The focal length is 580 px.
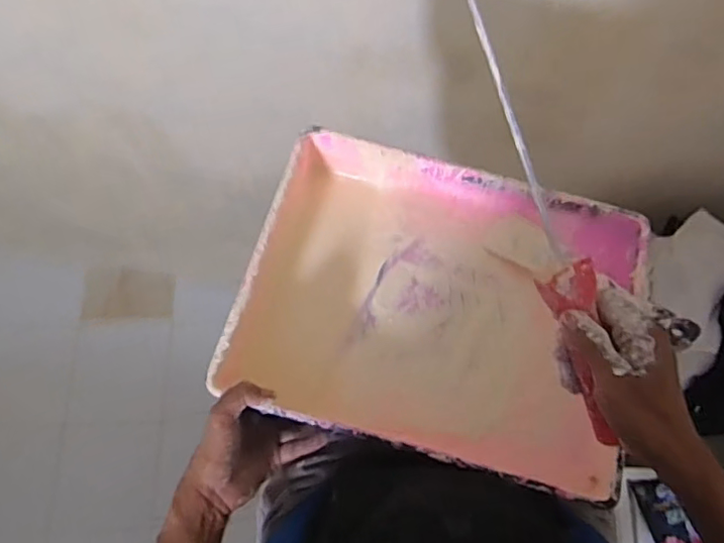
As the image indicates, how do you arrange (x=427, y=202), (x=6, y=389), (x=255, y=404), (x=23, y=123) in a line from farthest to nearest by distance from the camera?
(x=6, y=389)
(x=23, y=123)
(x=427, y=202)
(x=255, y=404)

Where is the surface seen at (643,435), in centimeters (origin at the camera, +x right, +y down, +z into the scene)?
(17.5, 10.2, 36.5)

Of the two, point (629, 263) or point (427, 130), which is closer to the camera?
point (629, 263)

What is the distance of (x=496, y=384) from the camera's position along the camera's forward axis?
54.2 cm

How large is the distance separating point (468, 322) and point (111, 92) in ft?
3.670

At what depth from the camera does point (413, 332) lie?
560 millimetres

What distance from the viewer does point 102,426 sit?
2.516m

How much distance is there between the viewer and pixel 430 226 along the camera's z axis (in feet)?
1.971

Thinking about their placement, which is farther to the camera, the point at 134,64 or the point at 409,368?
the point at 134,64

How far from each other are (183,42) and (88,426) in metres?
1.954

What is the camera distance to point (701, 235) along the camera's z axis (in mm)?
1046

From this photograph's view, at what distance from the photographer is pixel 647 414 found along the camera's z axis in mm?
363

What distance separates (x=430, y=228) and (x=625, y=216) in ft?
0.616

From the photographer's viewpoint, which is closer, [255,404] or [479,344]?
[255,404]

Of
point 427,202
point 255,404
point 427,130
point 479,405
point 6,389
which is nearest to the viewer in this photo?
point 255,404

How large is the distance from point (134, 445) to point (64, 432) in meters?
0.315

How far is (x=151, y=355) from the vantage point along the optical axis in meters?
2.659

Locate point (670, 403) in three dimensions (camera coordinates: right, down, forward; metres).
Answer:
(0.195, 0.083, 0.372)

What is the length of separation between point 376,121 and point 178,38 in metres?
0.414

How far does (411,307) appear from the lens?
57.4cm

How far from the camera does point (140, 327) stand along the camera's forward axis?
2612 mm

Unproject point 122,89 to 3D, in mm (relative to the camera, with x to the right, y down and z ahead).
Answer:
(-545, -415, 1302)

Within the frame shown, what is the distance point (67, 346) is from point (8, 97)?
1.353 metres
